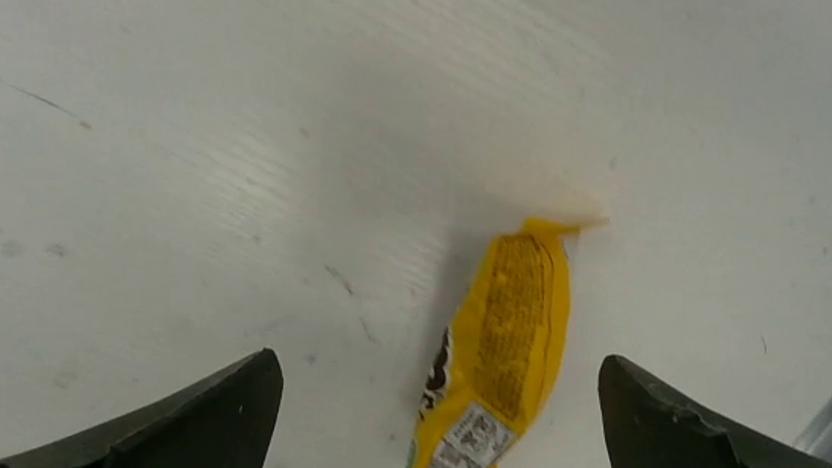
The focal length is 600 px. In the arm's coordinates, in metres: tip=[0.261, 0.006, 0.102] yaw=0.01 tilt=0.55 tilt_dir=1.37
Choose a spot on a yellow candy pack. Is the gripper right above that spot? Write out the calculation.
Yellow candy pack: pixel (499, 359)
Spot straight below the gripper: (419, 261)
Gap right in the picture ~ 0.025 m
Gap up in the picture ~ -0.023 m
Picture right, in the arm's axes = (cos(yaw), sin(yaw)) = (cos(0.01), sin(0.01)) = (1.000, 0.010)
Picture up, in the arm's axes = (-sin(yaw), cos(yaw)) = (-0.010, 1.000)
Move = gap right * picture right + gap up * picture up = 0.025 * (1.000, 0.010) + (-0.023) * (-0.010, 1.000) = (0.025, -0.023) m
Target = tip + move = (0.261, 0.006) + (0.025, -0.023) = (0.286, -0.017) m
Length of the move = sqrt(0.025**2 + (-0.023)**2) = 0.034 m
Lined up (within 0.02 m)? 0.034 >= 0.02, so no
